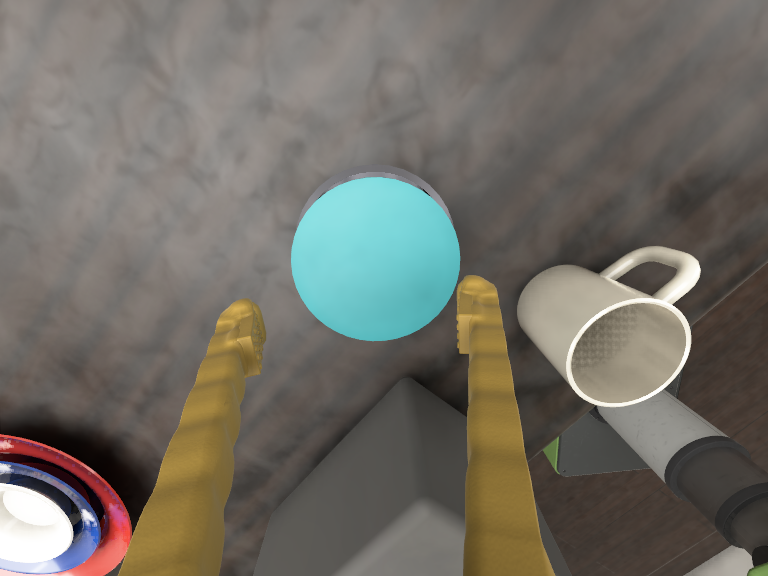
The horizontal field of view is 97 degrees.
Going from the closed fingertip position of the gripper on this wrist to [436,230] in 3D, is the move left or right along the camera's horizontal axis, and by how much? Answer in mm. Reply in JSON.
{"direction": "right", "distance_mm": 45}

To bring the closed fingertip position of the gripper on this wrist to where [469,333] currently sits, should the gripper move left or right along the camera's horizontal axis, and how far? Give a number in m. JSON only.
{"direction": "right", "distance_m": 0.046}

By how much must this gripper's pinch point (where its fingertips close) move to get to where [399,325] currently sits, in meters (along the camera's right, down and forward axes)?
(0.023, 0.015, 0.058)

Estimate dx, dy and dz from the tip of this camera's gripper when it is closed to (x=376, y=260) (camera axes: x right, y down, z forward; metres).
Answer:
(0.007, -0.028, 0.043)

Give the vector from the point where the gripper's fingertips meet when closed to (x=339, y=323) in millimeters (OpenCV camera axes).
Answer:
(-18, 14, 57)

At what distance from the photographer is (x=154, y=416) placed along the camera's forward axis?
0.31 meters

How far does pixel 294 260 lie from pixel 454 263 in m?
0.10

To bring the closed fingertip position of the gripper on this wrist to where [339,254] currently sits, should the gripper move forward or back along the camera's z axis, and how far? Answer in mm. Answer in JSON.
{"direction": "forward", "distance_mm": 41}

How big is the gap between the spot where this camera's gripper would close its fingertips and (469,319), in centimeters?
6.1

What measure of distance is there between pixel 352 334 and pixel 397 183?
0.10 meters

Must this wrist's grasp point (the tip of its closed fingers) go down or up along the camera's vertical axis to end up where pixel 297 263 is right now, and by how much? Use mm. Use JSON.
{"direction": "up", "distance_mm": 26}

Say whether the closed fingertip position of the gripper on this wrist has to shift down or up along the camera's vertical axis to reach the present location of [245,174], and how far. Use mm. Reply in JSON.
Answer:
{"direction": "up", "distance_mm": 93}

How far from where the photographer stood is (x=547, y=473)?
4.436ft

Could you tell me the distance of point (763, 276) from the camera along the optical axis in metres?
1.10

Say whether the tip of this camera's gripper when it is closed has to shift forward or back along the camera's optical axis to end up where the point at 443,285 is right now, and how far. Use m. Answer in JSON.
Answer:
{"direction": "forward", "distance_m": 0.050}

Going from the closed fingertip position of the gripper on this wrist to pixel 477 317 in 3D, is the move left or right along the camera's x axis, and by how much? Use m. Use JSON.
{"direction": "right", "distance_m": 0.048}

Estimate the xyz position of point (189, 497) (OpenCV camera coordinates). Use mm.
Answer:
(-39, 42, 67)

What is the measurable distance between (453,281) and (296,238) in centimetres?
10.5

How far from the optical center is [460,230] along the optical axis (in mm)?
264

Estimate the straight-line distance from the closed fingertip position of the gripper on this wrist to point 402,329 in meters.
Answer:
0.07
